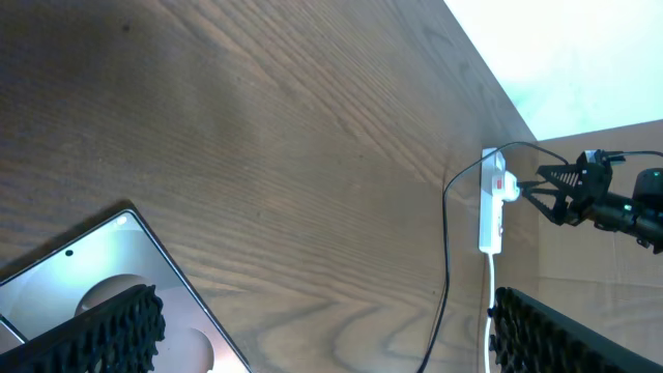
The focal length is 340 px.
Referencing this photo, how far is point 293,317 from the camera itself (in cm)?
30.5

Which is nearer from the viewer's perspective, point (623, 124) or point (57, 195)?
point (57, 195)

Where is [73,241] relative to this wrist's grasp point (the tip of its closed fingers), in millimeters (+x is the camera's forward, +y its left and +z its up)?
(91, 145, 3)

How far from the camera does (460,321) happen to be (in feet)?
1.812

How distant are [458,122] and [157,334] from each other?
602 mm

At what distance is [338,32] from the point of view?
380mm

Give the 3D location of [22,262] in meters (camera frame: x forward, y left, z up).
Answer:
(0.177, 0.165, -0.040)

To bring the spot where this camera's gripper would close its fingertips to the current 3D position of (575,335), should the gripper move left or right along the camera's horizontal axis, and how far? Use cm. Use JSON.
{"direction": "right", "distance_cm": 4.9}

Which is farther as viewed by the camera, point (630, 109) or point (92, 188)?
point (630, 109)

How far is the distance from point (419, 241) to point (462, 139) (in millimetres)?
243

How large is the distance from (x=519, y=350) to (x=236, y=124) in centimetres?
24.8

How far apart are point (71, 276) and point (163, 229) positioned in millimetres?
57

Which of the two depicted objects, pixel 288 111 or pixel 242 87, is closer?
pixel 242 87

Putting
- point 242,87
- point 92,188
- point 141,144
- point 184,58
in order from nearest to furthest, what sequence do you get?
point 92,188, point 141,144, point 184,58, point 242,87

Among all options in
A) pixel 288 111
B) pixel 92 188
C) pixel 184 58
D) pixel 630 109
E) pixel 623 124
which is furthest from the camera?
pixel 623 124

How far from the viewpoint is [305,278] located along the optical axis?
12.51 inches

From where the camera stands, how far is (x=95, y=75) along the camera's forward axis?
207 mm

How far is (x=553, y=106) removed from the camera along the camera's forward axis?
85.8 cm

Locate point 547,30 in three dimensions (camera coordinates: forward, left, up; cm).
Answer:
(63.6, -40.7, 29.9)

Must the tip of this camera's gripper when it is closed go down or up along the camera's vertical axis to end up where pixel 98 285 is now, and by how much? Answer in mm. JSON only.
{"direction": "down", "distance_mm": 23}

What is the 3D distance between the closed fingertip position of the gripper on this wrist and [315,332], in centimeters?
25.1

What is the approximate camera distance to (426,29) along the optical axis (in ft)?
1.769

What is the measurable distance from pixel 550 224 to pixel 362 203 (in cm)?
82.0

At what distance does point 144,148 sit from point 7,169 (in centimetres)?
6.8

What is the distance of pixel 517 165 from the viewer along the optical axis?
2.834 ft

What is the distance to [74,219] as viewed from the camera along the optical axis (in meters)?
0.194

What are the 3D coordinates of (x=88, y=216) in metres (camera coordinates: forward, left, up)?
(0.199, 0.147, -0.017)
